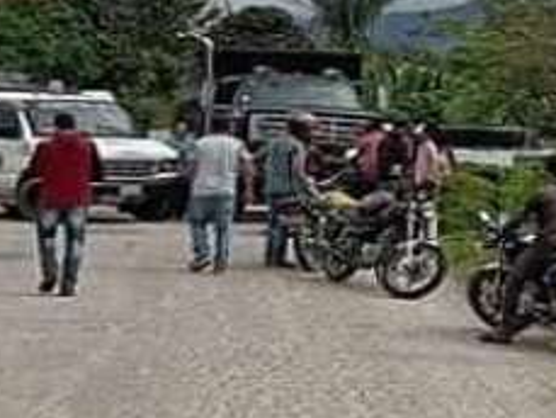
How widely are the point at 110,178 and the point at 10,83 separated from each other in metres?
7.48

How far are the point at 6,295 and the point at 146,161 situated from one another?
11999 mm

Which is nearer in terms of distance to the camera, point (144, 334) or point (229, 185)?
point (144, 334)

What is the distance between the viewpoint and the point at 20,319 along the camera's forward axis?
18.7 m

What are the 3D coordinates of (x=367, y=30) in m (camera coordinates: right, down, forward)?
(2.90, -5.77, 76.19)

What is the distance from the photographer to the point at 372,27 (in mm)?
76575

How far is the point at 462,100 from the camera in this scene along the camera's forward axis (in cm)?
3886

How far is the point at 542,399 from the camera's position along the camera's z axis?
1440 cm

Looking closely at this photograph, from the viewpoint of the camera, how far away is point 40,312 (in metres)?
19.4

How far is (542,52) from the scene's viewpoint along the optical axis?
31.5m

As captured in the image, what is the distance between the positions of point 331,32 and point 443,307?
2153 inches

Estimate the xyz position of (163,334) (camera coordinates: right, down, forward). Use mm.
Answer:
(-859, 941, 17706)

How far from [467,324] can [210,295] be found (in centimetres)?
282

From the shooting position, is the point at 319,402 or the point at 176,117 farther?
the point at 176,117

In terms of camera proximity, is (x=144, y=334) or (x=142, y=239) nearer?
(x=144, y=334)

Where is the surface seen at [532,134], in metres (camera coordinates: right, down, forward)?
(3.56, -1.04, 33.15)

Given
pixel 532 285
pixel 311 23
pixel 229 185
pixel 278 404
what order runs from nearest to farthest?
pixel 278 404, pixel 532 285, pixel 229 185, pixel 311 23

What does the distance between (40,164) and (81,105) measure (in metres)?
13.2

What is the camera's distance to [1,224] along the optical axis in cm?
3207

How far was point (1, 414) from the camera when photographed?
13.0 meters

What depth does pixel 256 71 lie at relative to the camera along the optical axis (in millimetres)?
35596

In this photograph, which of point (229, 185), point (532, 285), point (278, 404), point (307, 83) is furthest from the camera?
point (307, 83)

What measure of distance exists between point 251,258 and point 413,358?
9.96 m
